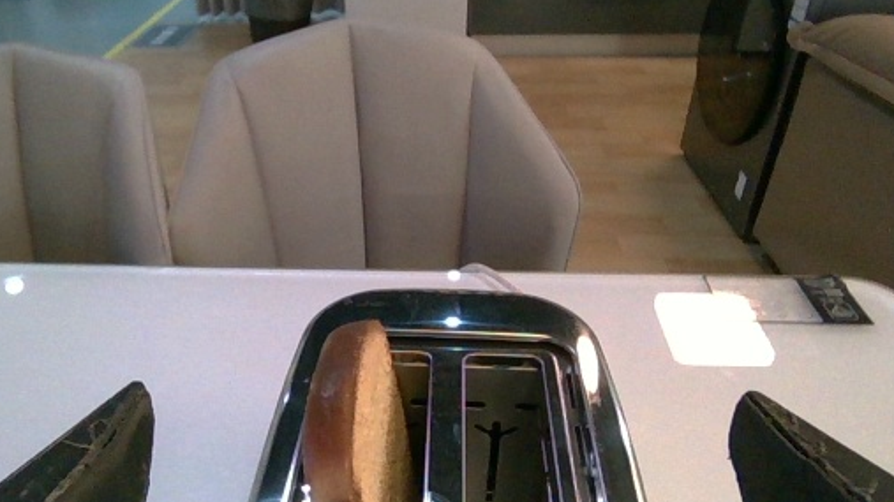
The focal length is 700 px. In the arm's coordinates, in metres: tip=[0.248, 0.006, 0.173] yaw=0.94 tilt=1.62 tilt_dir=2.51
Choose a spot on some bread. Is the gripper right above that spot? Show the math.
Bread: pixel (357, 478)
Going straight down, the gripper lands: below the picture
Error right in the picture ≈ -0.020 m
Error up in the picture ≈ 0.104 m
Picture right, in the arm's axes = (cos(yaw), sin(yaw)) = (cos(0.94), sin(0.94)) = (0.590, 0.808)
Picture up, in the arm's axes = (-sin(yaw), cos(yaw)) = (-0.808, 0.590)
Move = error right · picture right + error up · picture up = -0.020 · (0.590, 0.808) + 0.104 · (-0.808, 0.590) = (-0.096, 0.045) m
Target = tip + move = (0.248, 0.006) + (-0.096, 0.045) = (0.152, 0.051) m
Length of the move = √((-0.096)² + 0.045²) = 0.106 m
Lined up (within 0.02 m)? 0.106 ≥ 0.02, so no
